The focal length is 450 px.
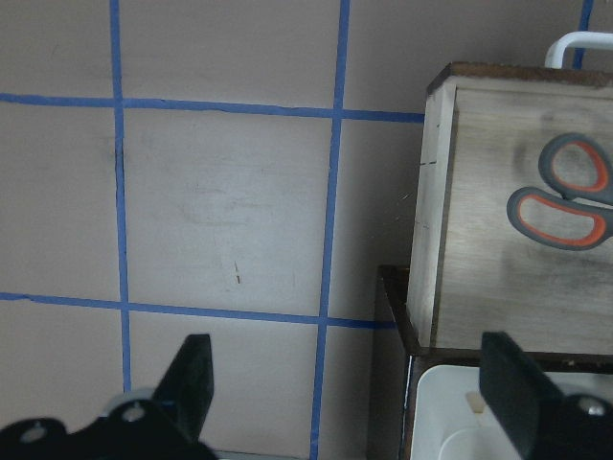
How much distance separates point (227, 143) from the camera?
49.2 centimetres

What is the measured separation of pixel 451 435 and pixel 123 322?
17.01 inches

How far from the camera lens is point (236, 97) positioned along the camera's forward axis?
48.1 centimetres

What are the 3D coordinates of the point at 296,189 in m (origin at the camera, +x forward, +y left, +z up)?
(0.498, 0.020, 0.044)

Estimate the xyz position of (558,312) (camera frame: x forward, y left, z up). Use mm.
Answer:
(376, -205, -71)

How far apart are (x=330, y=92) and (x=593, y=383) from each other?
347mm

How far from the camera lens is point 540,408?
0.107 meters

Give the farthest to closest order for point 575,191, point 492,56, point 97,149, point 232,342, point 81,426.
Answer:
point 81,426, point 232,342, point 97,149, point 492,56, point 575,191

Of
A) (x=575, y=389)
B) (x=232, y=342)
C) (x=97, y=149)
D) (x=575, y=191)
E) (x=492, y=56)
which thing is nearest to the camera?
(x=575, y=389)

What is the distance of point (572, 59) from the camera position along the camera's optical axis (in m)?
0.454

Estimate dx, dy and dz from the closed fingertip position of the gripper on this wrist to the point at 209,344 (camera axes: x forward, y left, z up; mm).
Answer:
(-20, 44, 2)

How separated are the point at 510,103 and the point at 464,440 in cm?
24.2

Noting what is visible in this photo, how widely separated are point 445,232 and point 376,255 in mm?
143

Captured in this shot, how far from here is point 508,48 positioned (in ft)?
1.492

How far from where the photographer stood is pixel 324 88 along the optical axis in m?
0.473

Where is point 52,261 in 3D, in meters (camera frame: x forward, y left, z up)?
(0.533, 0.313, -0.039)

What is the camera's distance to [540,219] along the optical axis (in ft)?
1.208

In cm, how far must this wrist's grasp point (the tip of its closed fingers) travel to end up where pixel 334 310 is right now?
37.1

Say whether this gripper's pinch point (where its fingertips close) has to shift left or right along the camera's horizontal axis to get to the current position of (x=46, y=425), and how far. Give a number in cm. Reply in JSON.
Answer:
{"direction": "left", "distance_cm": 6.8}

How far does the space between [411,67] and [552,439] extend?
17.18 inches

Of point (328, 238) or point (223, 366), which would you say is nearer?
point (328, 238)

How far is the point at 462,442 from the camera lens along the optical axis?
23.9 centimetres

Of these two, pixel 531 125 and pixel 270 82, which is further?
pixel 270 82

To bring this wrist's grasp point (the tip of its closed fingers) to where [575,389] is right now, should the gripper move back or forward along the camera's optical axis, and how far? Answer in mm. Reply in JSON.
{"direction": "forward", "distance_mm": 120}

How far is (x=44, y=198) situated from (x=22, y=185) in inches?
1.15

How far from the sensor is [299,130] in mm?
484

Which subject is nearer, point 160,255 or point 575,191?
point 575,191
